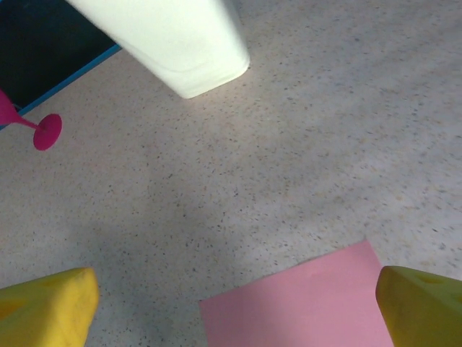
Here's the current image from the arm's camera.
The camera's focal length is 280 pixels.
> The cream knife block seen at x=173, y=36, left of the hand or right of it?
Left
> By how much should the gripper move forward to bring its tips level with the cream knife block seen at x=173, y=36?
0.270 m
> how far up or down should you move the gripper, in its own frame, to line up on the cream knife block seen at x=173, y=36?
Up: 0.073 m
